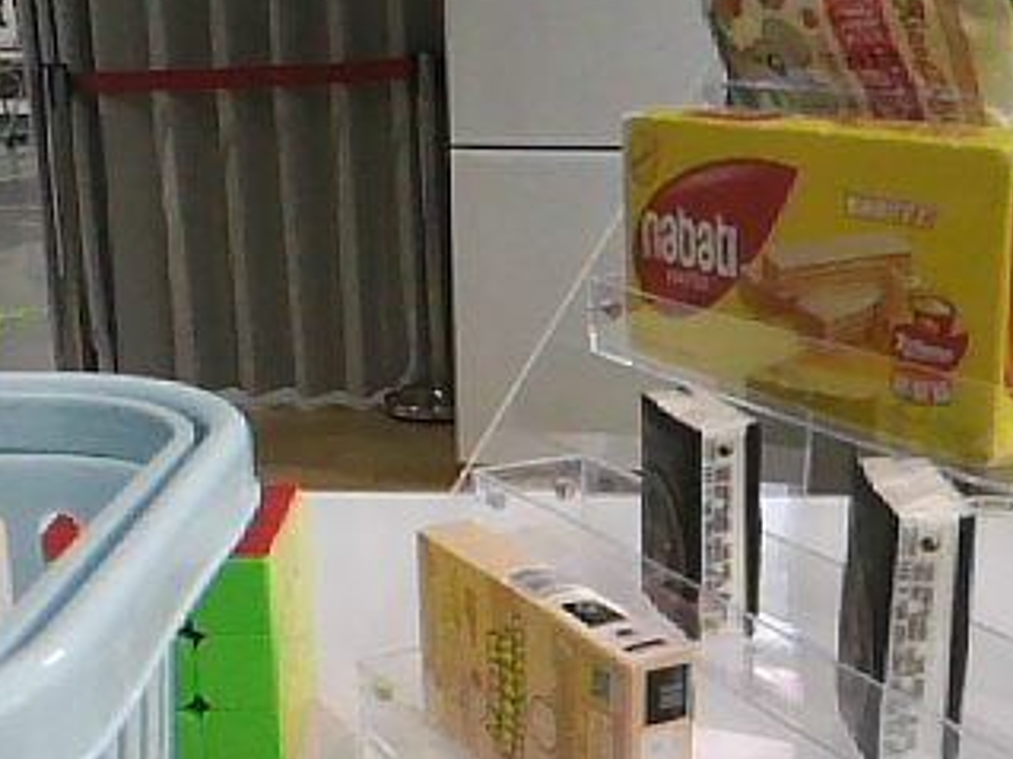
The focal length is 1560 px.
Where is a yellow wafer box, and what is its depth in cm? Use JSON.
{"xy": [893, 277], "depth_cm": 47.1}
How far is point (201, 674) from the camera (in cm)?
57.1
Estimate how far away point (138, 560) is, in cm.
27.0
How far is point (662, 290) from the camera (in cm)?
58.2
